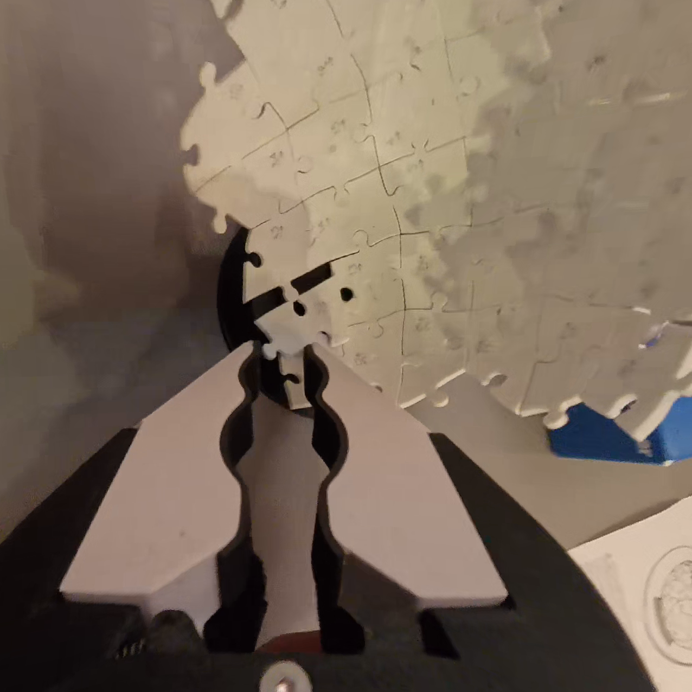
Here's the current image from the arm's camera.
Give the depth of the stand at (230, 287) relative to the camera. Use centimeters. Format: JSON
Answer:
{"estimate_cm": 15.8}
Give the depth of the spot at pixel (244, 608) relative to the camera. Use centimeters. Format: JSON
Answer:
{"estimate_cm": 14.2}
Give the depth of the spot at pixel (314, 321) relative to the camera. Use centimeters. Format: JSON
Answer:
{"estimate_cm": 15.3}
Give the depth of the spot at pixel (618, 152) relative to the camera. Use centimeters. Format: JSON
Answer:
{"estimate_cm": 11.5}
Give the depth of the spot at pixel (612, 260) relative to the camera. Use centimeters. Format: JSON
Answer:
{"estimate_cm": 11.9}
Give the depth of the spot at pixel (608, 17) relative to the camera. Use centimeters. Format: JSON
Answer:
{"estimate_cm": 10.7}
